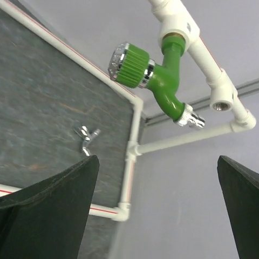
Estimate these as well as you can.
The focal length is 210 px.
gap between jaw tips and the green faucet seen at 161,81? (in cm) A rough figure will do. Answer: 8 centimeters.
